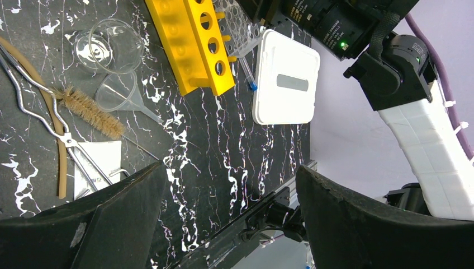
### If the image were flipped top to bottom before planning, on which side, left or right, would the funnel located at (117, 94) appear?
Left.

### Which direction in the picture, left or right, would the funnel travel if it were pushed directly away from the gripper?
Left.

